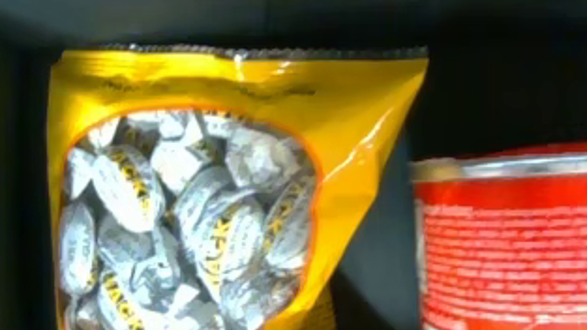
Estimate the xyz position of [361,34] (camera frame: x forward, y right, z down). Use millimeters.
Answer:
(184, 20, -39)

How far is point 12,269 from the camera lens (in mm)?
172

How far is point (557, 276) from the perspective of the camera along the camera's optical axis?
0.407 ft

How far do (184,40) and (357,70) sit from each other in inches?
2.10

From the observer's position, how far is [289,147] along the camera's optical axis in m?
0.15

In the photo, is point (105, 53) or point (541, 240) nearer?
point (541, 240)

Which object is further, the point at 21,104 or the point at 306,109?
the point at 21,104

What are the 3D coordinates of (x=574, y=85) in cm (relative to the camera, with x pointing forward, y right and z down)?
(19.8, 9.1, -2.6)

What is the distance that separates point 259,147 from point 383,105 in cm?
3.3

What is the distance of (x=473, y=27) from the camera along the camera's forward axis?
0.18m

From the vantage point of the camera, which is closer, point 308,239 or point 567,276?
point 567,276

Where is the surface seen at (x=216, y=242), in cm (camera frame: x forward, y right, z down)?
(15.1, -1.9, 1.9)

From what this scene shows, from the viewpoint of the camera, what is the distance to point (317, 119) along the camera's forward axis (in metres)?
0.15

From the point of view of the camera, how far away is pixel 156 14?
0.15 m

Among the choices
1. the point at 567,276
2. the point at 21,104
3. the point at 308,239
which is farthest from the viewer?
the point at 21,104

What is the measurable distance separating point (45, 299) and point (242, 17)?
10.3cm

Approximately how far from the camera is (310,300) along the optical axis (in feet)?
0.50

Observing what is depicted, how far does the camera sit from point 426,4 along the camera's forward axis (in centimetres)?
15.7

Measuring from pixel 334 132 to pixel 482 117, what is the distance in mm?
69

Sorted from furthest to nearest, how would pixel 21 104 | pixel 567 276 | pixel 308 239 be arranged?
pixel 21 104 → pixel 308 239 → pixel 567 276

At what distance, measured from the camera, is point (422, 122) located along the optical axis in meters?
0.20

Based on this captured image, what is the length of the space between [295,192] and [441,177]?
3.6 cm

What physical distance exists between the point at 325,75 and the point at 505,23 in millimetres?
60
